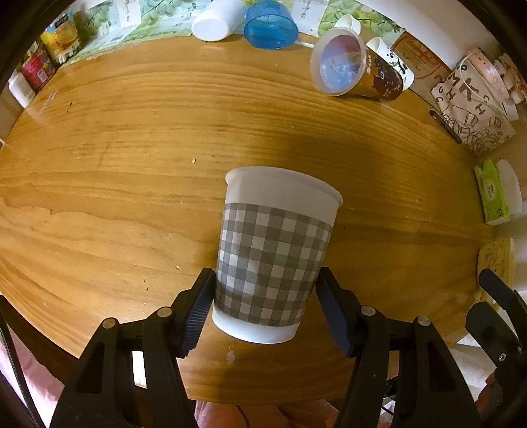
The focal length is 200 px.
In a horizontally flipped print of this photo, which half, right or left, should you tell a friend to check for the printed brown cup?
Answer:
left
Is the printed brown cup neither right of the centre nor in the exact middle of the photo?
Answer:
no
